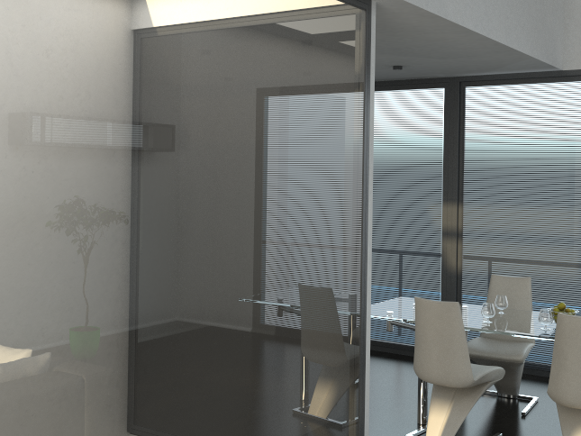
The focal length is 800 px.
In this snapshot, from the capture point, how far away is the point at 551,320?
5.41 metres

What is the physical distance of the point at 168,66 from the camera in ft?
9.74

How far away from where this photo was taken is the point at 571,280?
23.0 ft

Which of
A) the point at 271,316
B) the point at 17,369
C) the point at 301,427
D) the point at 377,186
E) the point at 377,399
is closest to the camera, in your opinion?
the point at 17,369

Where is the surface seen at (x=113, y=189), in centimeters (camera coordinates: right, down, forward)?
(-61, -10, 277)

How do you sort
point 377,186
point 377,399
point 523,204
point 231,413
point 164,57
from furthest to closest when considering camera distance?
point 377,186
point 523,204
point 377,399
point 231,413
point 164,57

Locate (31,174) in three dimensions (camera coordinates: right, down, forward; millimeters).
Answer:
(-807, -136, 2468)

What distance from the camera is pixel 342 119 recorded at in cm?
408

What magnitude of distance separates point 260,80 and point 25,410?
1.69 metres

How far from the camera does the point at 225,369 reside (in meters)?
3.35

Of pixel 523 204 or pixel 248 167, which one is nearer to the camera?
pixel 248 167

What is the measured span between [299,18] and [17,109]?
1675mm

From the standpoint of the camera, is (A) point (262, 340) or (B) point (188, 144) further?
(A) point (262, 340)

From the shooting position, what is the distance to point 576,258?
23.0 ft

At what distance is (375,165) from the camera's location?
26.4 ft

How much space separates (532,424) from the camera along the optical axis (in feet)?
19.0

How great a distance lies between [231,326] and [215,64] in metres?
1.09

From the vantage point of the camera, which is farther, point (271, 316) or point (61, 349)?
point (271, 316)

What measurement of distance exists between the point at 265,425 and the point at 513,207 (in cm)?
436

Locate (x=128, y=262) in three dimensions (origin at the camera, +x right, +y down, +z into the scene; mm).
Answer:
(-577, 158, 2844)

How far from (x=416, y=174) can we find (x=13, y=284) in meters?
5.78

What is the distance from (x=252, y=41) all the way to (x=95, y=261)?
48.9 inches

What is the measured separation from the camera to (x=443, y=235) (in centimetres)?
766
